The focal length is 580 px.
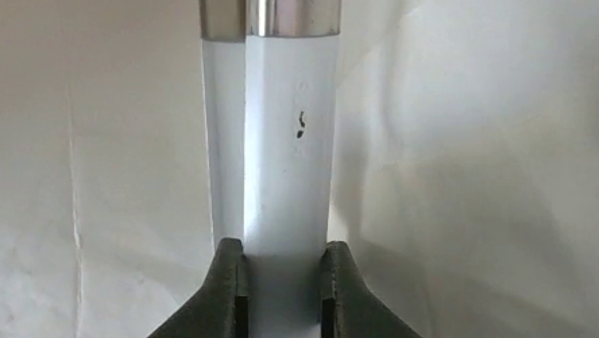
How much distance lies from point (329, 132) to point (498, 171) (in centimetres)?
3.7

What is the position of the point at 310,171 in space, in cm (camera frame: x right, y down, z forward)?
(0.2, 0.1, 12.3)

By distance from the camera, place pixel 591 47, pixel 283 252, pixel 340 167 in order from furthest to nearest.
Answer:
pixel 340 167 → pixel 283 252 → pixel 591 47

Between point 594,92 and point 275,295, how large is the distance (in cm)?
7.4

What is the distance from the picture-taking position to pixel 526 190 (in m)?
0.118

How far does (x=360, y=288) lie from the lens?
0.348 feet

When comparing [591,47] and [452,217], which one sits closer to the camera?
[591,47]

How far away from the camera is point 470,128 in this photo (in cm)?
12.8

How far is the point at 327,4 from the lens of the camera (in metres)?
0.116

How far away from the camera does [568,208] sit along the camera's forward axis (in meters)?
0.110

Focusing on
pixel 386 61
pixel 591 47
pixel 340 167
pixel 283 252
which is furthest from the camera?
pixel 340 167

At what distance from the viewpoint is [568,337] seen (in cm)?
11.5

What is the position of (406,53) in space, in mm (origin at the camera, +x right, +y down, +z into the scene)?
(26, -28, 142)

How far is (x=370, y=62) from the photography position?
155mm

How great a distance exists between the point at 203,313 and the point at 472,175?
69 millimetres

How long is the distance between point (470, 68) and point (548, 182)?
0.030 meters

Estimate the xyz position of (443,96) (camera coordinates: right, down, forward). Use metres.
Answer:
(0.033, -0.016, 0.134)

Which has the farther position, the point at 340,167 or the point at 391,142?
the point at 340,167

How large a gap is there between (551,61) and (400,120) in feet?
0.151

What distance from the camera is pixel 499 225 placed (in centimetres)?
12.6

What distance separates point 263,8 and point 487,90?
0.162ft

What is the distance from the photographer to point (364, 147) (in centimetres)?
16.3

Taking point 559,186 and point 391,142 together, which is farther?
point 391,142
